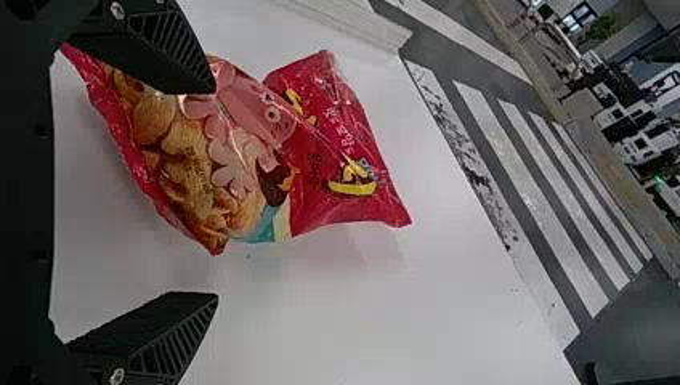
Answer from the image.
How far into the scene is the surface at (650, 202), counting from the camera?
about 18.9 feet

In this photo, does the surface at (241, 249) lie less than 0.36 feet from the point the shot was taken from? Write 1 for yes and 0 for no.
0

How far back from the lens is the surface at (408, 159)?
about 1.5 feet

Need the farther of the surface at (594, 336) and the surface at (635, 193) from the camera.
the surface at (635, 193)

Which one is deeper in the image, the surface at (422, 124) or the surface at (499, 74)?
the surface at (499, 74)

